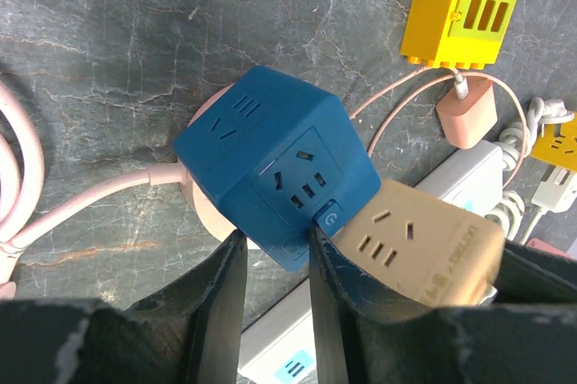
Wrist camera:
[request] If the plug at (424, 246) were moved to the other side of the blue cube socket, which way would it travel in the picture, right or left?
[reply] left
[request] Which side of the plug is the midpoint between the plug and the blue cube socket, right or left?
[reply] left
